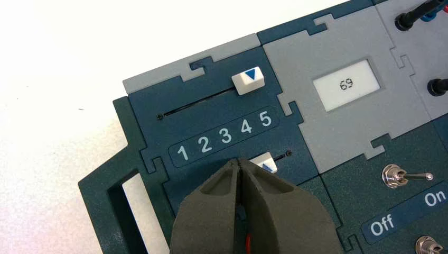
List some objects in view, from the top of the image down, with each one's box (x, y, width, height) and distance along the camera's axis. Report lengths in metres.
blue gray task board: [79, 0, 369, 253], 0.165 m
small digital display: [313, 60, 67, 52], 0.168 m
black probe plug: [427, 79, 21, 17], 0.170 m
metal toggle switch: [382, 164, 52, 25], 0.157 m

